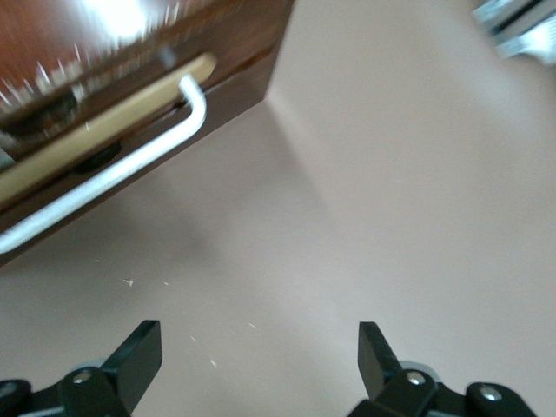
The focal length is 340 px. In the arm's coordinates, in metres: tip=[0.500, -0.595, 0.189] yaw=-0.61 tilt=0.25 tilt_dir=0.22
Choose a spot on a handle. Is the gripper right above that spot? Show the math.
Handle: at (47, 216)
Where the gripper would land: (239, 289)
Error right in the image: about -0.118 m
Error up in the image: about 0.064 m
Image right, in the arm's axes = (cos(yaw), sin(yaw)) = (cos(-0.61), sin(-0.61)) = (0.820, -0.573)
Image up, in the arm's axes = (-sin(yaw), cos(yaw)) = (0.573, 0.820)
Move = error right * image right + error up * image up = -0.118 * (0.820, -0.573) + 0.064 * (0.573, 0.820) = (-0.060, 0.120) m
Goal = tip + move = (0.500, -0.595) + (-0.060, 0.120) = (0.440, -0.475) m
Distance to move = sqrt((-0.060)^2 + 0.120^2) = 0.134 m
Lined up (within 0.02 m)? 0.134 >= 0.02, so no
